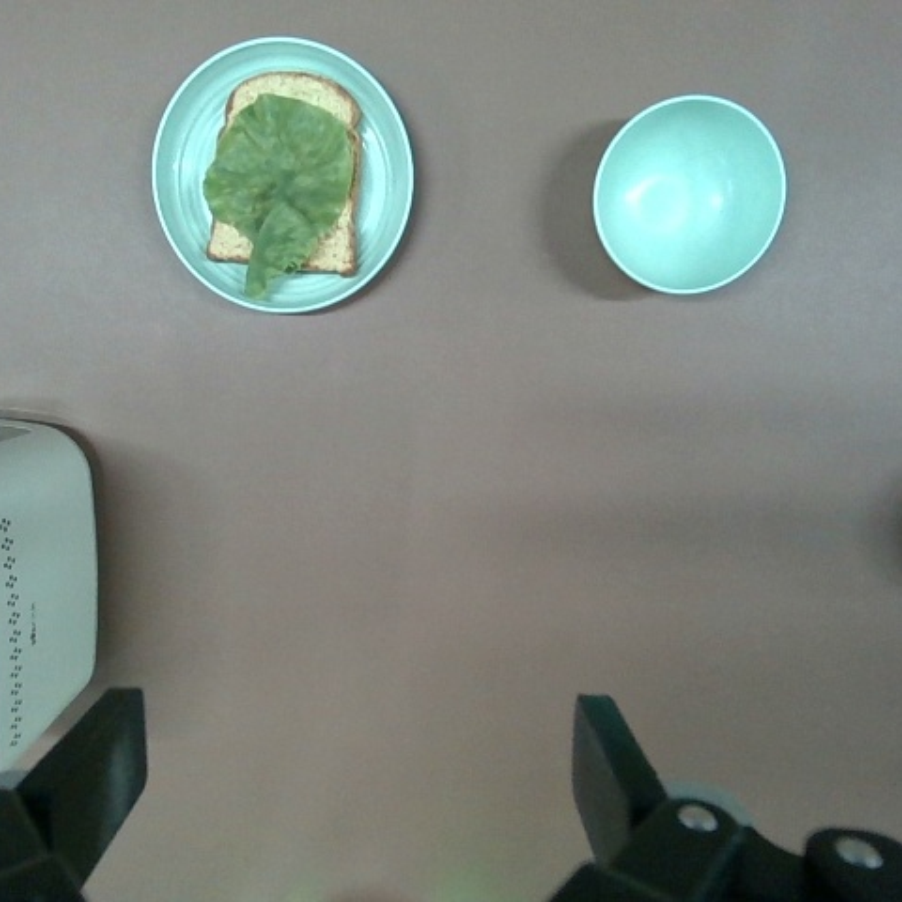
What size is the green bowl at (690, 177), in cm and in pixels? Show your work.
Actual size ≈ 13.5 cm
Edge pixels: (689, 96), (689, 292)
Size in pixels = 292 - 96 = 196 px
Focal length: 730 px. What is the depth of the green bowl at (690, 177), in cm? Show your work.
Depth = focal length * actual size / size in pixels = 730 * 13.5 / 196 = 50.3 cm
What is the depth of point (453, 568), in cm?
62.5
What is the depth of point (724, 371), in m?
0.586
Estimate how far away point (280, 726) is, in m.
0.659
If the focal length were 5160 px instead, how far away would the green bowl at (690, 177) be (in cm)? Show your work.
Depth = focal length * actual size / size in pixels = 5160 * 13.5 / 196 = 355.4 cm
